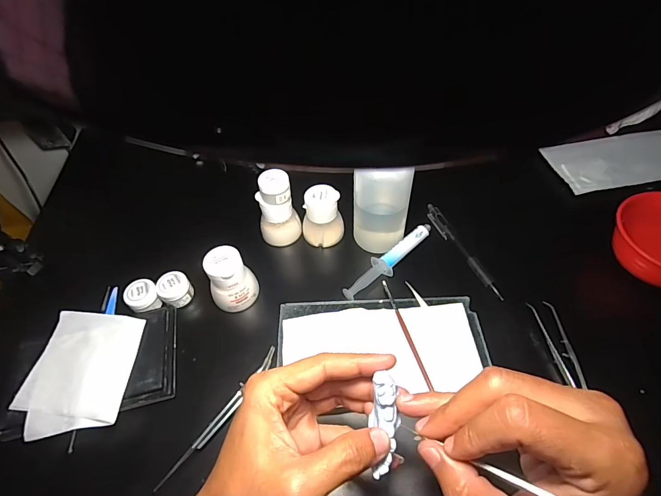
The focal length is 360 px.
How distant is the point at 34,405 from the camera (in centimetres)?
31.5

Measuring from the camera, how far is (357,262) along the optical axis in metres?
0.486

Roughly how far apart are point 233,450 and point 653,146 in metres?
0.639

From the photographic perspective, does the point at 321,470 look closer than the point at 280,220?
Yes

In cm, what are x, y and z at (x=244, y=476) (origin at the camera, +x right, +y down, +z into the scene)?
(-4.7, 12.6, 19.7)

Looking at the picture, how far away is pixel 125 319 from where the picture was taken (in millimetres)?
358

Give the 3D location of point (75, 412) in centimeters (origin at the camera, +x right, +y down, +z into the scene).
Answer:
(-22.2, 14.3, 30.8)

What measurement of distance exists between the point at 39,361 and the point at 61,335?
0.094 ft

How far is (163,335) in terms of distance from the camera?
36.0cm

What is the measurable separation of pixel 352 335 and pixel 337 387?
118 mm

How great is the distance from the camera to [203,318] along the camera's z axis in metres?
0.400

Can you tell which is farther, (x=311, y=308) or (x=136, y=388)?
(x=311, y=308)

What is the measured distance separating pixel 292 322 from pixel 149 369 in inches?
5.54

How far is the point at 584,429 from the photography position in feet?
0.528

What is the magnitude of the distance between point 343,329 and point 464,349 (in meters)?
0.117

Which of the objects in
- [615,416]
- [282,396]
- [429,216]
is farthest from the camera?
[429,216]

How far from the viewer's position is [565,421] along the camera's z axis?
16.3 cm

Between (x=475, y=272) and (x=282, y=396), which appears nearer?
(x=282, y=396)

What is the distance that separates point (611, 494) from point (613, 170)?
0.453 meters

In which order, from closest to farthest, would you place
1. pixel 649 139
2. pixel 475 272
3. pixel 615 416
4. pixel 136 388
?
1. pixel 615 416
2. pixel 136 388
3. pixel 475 272
4. pixel 649 139

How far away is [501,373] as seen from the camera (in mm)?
193

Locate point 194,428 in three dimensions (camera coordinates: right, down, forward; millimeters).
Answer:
(-121, 160, 316)

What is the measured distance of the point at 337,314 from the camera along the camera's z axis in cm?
37.5
